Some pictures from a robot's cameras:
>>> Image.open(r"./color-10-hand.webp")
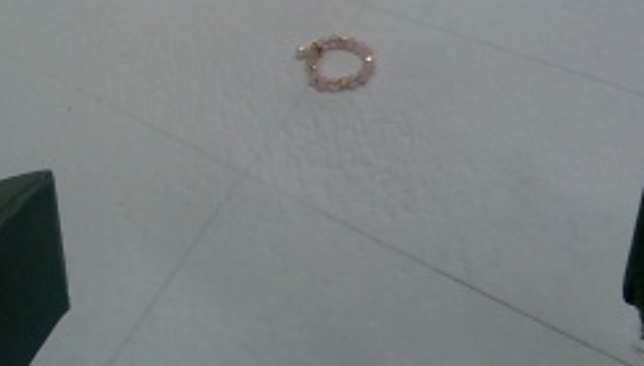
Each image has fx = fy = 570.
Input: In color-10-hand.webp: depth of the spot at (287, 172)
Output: 211 millimeters
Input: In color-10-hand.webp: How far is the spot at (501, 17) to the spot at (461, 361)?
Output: 137 millimeters
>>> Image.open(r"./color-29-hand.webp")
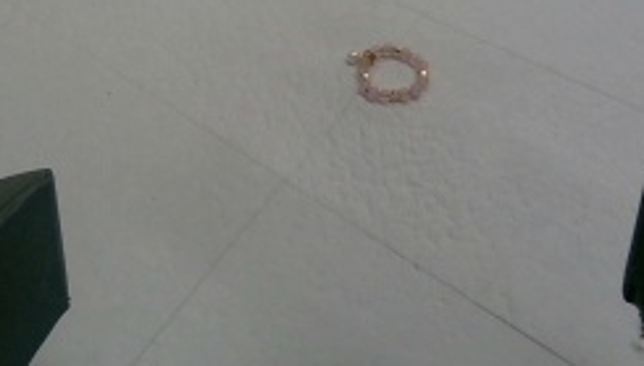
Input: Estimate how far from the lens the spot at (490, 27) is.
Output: 229 millimeters
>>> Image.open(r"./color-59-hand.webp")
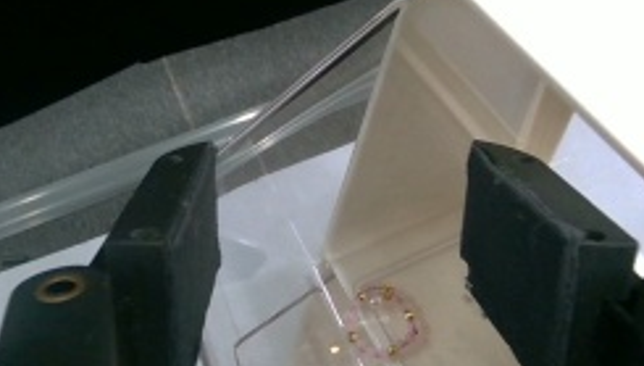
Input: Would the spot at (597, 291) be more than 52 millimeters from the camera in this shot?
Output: yes
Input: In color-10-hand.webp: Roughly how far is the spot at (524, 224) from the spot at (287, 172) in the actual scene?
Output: 83 millimeters
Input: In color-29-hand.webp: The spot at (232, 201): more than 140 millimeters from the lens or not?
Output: yes
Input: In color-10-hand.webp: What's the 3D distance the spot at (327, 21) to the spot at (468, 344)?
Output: 140 millimeters
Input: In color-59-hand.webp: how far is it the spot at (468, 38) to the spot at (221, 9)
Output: 1023 millimeters
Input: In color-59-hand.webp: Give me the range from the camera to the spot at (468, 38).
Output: 159 millimeters
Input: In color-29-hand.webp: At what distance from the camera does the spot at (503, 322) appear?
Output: 179 millimeters
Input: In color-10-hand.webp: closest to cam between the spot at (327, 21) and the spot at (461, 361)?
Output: the spot at (461, 361)
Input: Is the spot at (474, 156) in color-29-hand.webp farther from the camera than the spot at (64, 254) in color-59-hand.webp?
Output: no
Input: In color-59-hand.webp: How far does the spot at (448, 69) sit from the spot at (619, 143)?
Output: 72 millimeters
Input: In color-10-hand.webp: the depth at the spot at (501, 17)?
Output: 232 millimeters
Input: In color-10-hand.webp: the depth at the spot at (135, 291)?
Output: 195 millimeters
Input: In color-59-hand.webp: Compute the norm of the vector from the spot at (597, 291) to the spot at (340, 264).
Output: 142 millimeters
